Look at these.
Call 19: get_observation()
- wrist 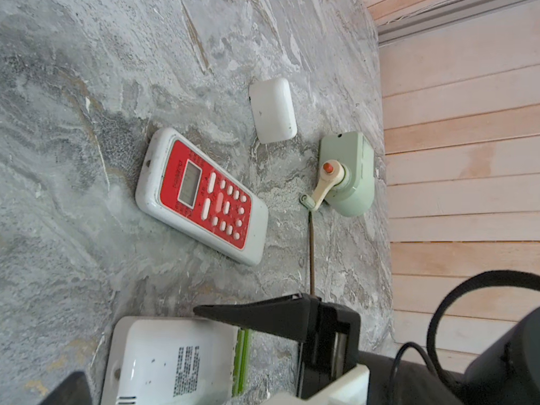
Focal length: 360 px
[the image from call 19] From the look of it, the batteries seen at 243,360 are 28.0 cm from the camera.
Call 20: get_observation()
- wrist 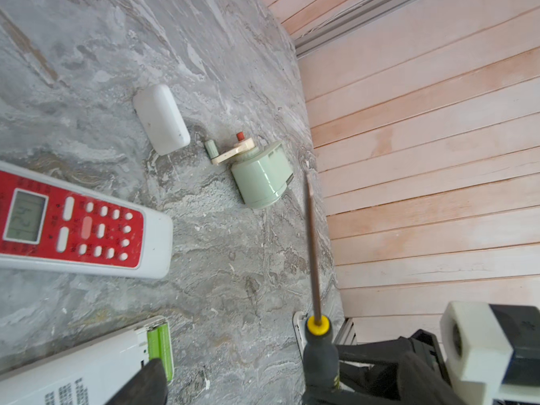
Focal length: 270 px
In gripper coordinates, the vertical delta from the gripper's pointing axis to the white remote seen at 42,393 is 6.0 cm down.
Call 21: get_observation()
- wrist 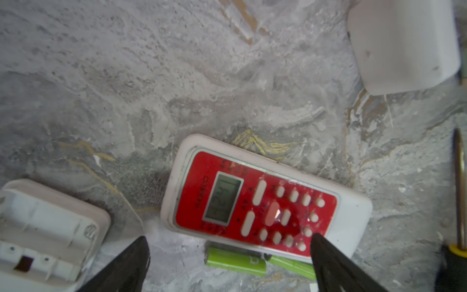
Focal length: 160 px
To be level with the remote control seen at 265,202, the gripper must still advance 1.2 cm.
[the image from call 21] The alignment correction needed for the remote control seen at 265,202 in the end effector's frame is 2.3 cm to the right and 1.9 cm up.
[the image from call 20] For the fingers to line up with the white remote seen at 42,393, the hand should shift 13.0 cm to the left.
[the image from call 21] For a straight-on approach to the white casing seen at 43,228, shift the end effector 10.5 cm to the left and 0.9 cm up.
